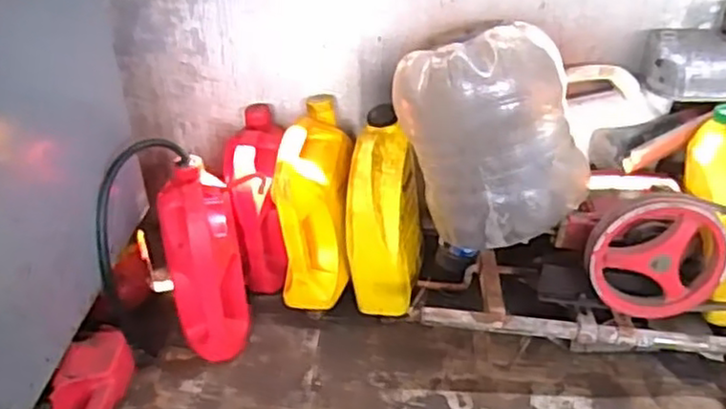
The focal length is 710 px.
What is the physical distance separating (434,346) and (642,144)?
468mm

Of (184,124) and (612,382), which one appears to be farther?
(184,124)

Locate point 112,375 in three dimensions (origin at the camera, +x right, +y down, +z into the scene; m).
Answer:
(-0.374, 0.254, 1.054)

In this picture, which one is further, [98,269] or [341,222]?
[341,222]

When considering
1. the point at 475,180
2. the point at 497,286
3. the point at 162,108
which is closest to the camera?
the point at 475,180

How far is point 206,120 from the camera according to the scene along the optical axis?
1.313 metres

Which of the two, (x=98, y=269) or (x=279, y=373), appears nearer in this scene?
(x=98, y=269)

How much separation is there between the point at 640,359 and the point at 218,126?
0.839 m

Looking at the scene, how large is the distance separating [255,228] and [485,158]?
0.422m

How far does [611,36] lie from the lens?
1.138m

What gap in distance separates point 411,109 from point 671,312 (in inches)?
18.96

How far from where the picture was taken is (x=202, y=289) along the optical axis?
3.492ft

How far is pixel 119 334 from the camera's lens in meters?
1.115

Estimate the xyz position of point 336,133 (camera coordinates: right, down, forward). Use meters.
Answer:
(-0.046, -0.124, 1.229)

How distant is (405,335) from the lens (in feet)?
3.984

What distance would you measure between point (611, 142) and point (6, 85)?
34.67 inches

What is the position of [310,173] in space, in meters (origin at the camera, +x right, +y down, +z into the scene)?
(-0.083, -0.050, 1.126)

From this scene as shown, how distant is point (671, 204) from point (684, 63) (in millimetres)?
242

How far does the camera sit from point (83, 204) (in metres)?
0.970

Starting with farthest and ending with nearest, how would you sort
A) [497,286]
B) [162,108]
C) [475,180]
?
1. [162,108]
2. [497,286]
3. [475,180]

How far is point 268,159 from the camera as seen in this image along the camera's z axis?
1163 mm

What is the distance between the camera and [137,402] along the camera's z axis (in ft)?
3.743

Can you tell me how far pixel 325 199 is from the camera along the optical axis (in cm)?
115.8
